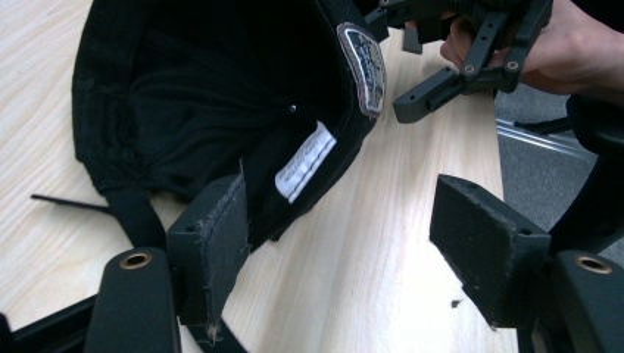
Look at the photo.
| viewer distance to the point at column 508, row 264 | 69mm |
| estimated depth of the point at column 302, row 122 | 244mm |
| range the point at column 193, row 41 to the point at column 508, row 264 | 242mm |
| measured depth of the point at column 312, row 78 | 235mm |
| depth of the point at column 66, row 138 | 221mm |
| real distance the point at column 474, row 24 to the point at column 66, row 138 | 297mm |
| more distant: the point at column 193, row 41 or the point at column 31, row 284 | the point at column 193, row 41 |
